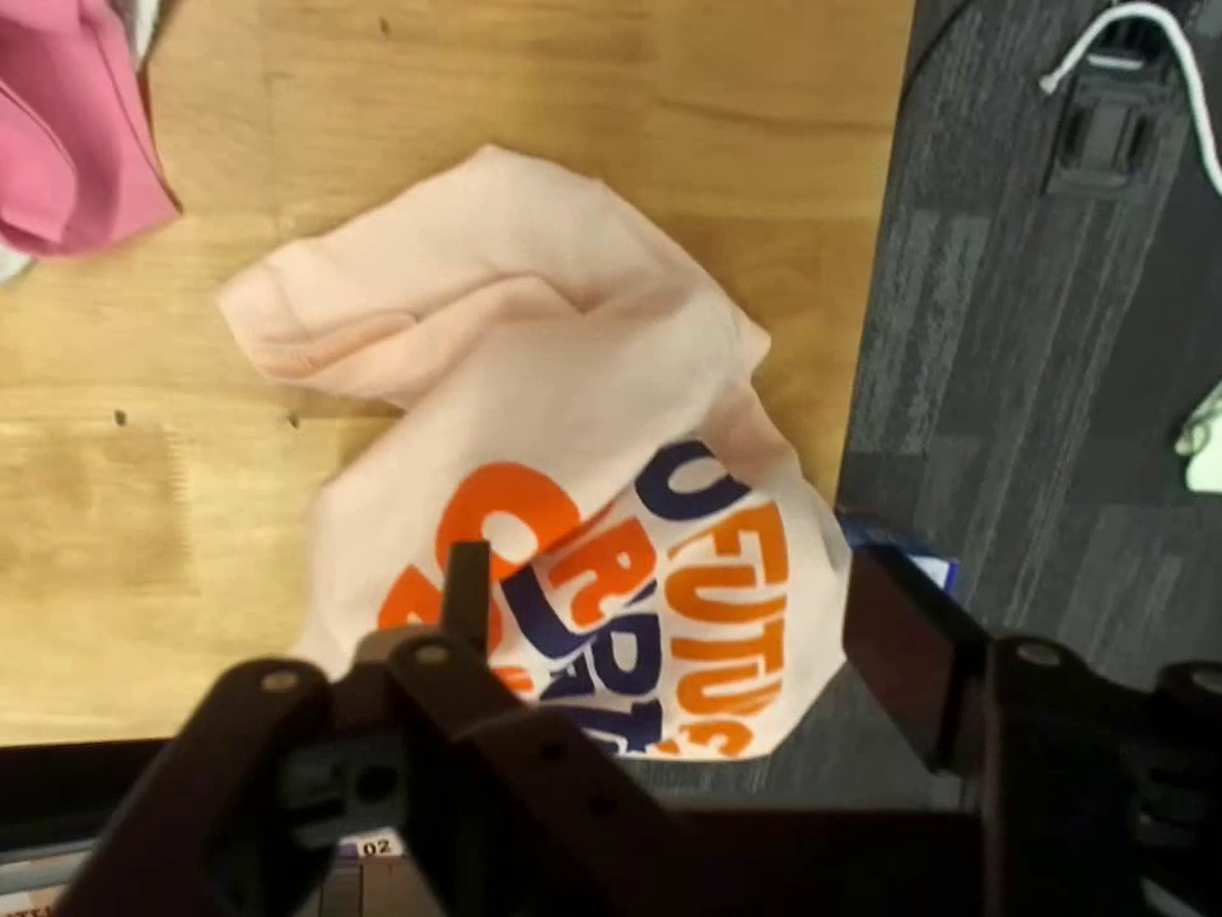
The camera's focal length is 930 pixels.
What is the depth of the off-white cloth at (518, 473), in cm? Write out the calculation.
Real size: about 16.9 cm
Edges: (312, 519), (768, 419)
Apparent size = sqrt((768 - 312)^2 + (519 - 419)^2) = 467 px
Depth = focal length * real size / apparent size = 930 * 16.9 / 467 = 33.7 cm
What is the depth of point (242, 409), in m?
0.365
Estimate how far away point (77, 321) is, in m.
0.345
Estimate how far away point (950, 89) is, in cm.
128.1
